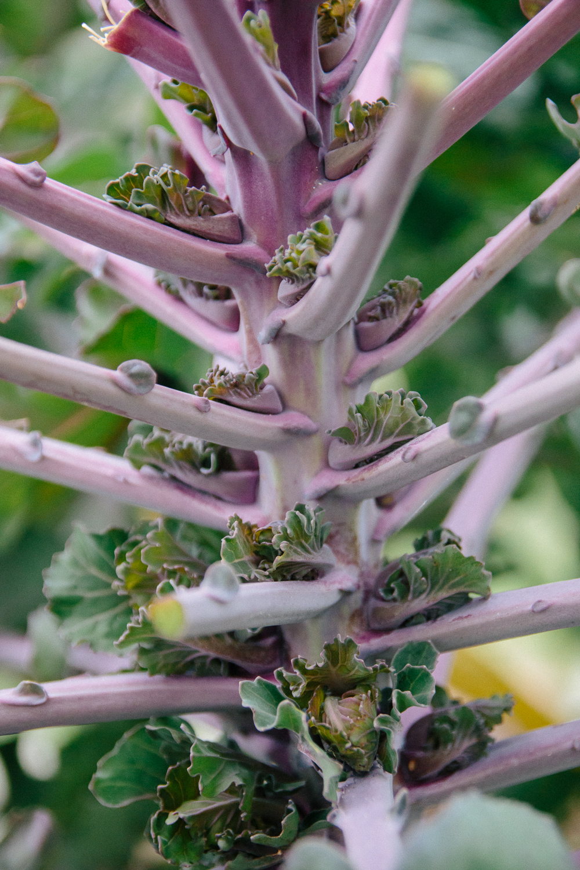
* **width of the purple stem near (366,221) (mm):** 14
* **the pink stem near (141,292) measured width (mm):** 14
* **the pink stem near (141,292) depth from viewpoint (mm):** 406
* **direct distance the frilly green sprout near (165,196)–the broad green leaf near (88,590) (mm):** 156
